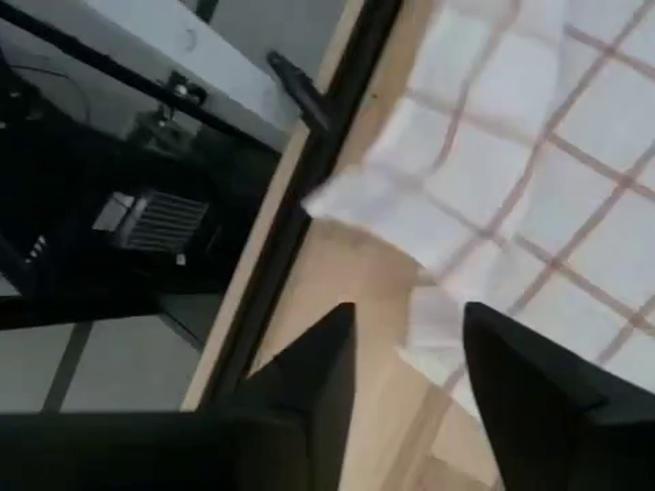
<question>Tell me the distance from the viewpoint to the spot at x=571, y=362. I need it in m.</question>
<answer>roughly 0.069 meters</answer>
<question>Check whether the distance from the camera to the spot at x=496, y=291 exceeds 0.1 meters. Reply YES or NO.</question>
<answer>YES</answer>
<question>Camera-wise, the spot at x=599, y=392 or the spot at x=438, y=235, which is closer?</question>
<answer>the spot at x=599, y=392</answer>
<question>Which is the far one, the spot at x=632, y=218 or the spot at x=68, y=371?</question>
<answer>the spot at x=68, y=371</answer>
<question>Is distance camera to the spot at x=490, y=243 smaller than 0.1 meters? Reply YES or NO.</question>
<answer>NO</answer>
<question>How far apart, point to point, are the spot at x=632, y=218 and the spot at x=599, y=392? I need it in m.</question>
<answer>roughly 0.251 meters</answer>
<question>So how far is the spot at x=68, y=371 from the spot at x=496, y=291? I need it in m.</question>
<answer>roughly 1.431 meters</answer>
